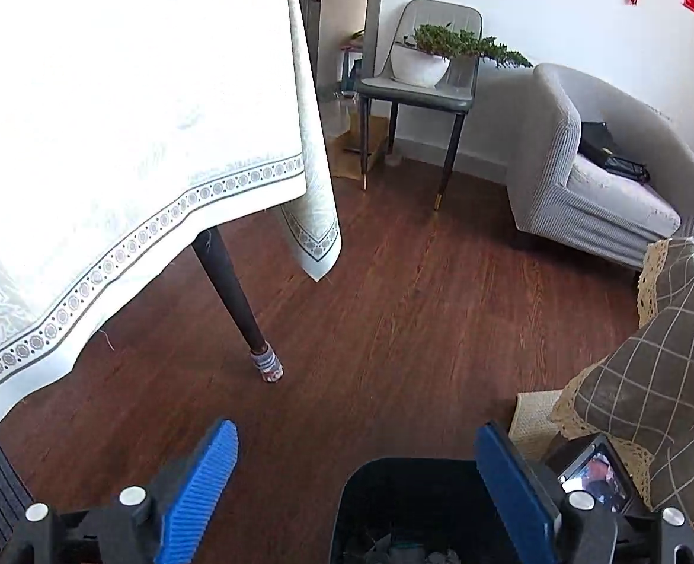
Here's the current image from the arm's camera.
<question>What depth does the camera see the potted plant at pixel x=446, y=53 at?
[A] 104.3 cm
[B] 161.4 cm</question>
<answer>A</answer>
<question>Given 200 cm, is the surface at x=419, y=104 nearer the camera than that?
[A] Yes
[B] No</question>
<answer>A</answer>
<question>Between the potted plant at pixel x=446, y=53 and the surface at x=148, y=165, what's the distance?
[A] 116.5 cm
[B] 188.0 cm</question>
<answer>A</answer>
